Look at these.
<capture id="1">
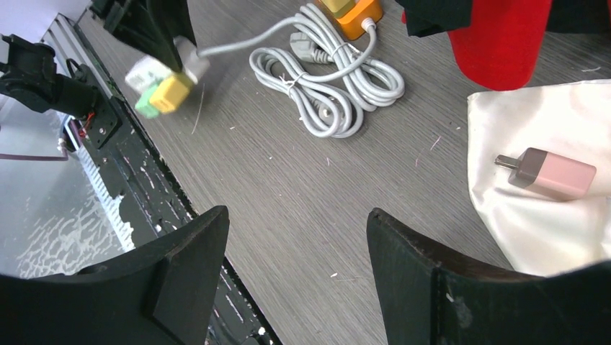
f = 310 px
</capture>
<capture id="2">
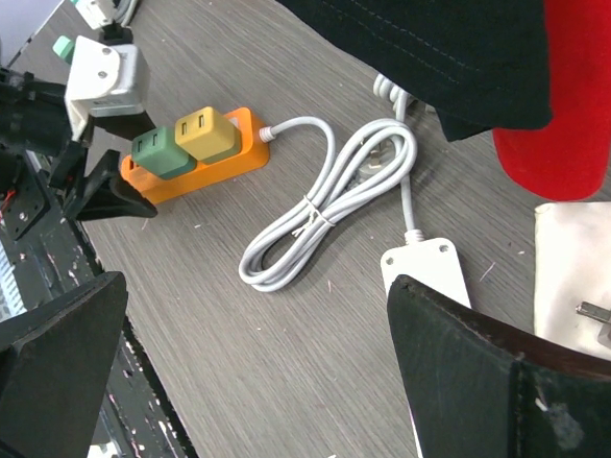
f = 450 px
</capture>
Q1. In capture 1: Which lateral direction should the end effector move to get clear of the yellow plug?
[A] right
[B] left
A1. A

